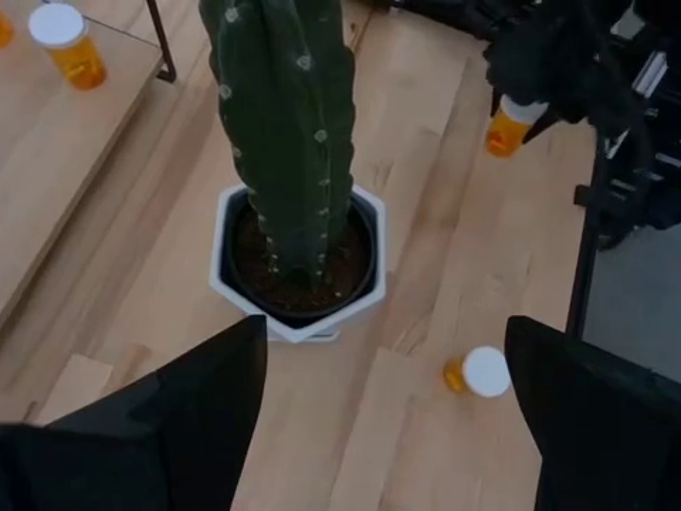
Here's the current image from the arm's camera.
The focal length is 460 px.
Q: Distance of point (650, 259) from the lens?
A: 1.530 metres
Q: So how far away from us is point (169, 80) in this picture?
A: 0.530 metres
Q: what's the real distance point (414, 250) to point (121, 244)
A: 0.308 metres
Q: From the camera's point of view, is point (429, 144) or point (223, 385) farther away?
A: point (429, 144)
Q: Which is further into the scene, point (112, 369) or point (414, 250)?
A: point (414, 250)
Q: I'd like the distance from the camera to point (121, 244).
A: 0.470 metres
